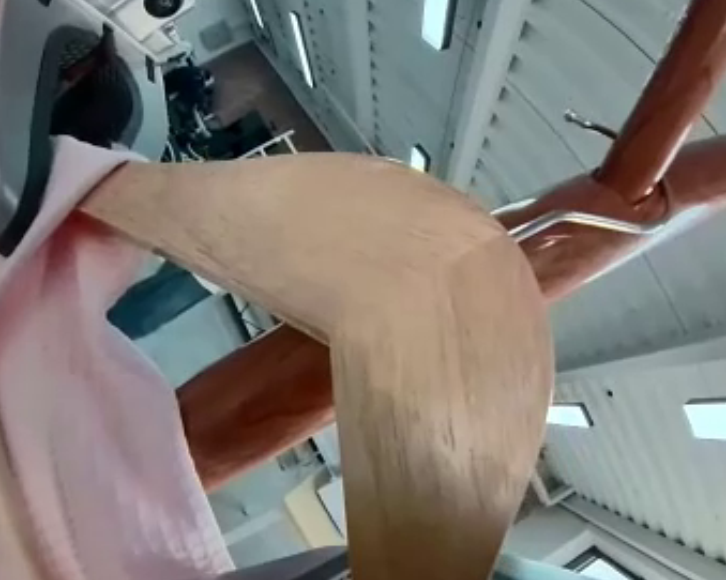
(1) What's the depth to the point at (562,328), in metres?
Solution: 2.409 metres, roughly.
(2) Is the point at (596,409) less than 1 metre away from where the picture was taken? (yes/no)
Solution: no
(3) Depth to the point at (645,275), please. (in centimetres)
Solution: Around 142.6 centimetres.
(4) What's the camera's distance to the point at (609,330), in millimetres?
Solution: I'd say 1852 millimetres.
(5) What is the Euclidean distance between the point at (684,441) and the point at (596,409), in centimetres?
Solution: Around 92.4 centimetres, point to point.
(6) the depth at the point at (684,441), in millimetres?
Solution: I'd estimate 1336 millimetres.
